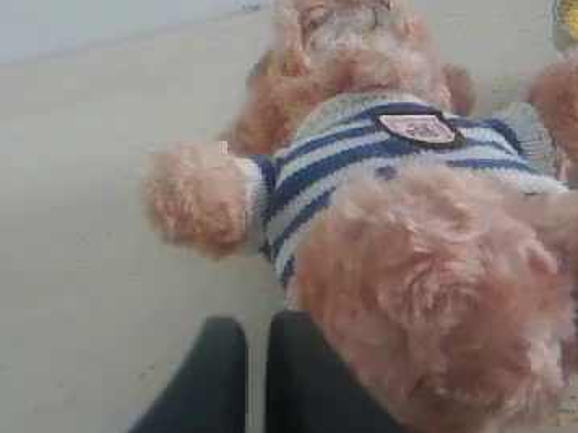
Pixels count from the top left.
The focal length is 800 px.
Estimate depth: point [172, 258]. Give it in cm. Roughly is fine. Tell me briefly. Its depth is about 42 centimetres.
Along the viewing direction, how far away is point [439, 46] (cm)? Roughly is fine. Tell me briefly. I'd say 56 centimetres.
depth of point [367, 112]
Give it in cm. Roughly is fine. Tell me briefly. Maybe 33 centimetres.
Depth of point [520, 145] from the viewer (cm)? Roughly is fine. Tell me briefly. 33 centimetres or so.
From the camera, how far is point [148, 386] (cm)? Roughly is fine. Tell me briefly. About 35 centimetres from the camera.
